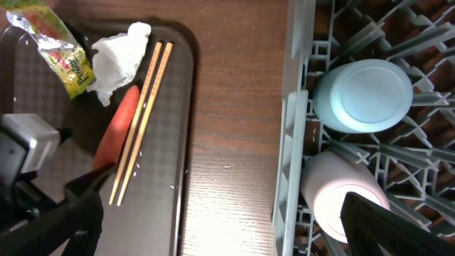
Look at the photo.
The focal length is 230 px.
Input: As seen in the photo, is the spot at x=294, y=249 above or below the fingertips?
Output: below
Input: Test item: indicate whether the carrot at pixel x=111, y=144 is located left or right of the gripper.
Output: left
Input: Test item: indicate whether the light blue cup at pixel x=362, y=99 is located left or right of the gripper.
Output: right
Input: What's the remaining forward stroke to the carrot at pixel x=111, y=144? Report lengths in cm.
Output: 19.9 centimeters
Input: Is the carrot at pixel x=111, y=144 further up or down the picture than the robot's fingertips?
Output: up
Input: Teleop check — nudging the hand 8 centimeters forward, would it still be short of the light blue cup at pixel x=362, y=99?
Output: yes
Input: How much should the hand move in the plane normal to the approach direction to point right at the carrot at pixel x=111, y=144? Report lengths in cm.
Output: 15.5 centimeters to the left / 7.9 centimeters down
